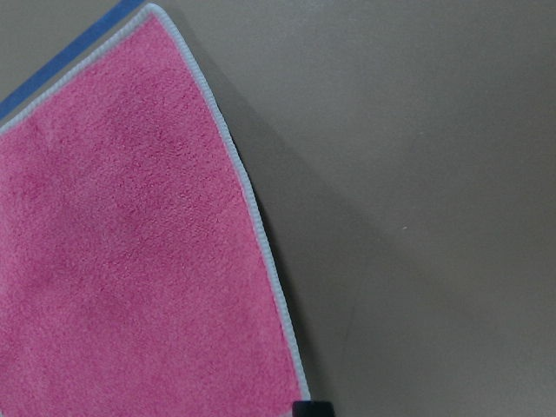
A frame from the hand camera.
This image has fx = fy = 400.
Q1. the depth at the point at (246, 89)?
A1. Around 234 mm.

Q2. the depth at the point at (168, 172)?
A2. Around 243 mm.

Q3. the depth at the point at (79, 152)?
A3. Around 257 mm.

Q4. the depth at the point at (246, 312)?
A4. Around 230 mm.

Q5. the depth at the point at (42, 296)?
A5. Around 261 mm.

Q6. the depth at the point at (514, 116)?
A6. Around 204 mm.

